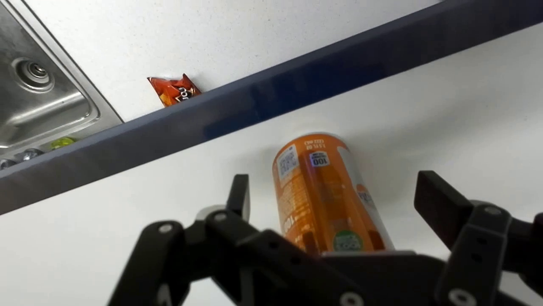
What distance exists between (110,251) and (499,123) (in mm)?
310

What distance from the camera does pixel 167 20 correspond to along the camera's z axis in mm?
760

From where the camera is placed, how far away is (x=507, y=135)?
22.0 cm

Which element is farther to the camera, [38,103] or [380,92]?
[38,103]

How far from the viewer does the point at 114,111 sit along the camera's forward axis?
89.9 centimetres

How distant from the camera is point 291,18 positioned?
792 millimetres

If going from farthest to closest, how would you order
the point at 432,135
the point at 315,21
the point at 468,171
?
the point at 315,21, the point at 468,171, the point at 432,135

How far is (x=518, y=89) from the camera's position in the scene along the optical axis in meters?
0.20

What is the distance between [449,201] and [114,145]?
0.755 ft

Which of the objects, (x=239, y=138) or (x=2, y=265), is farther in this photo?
(x=2, y=265)

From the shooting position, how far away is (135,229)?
0.24 metres

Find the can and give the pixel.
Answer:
[316, 183]

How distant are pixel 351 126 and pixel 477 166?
0.11m

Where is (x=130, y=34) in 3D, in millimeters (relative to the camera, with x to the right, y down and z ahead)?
(-359, -285, 770)

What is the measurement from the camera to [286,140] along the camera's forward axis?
0.678ft

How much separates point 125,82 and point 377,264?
901 mm

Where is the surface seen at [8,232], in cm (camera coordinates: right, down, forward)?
(-20.0, 6.2, 23.4)

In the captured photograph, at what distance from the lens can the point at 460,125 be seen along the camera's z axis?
0.694 ft
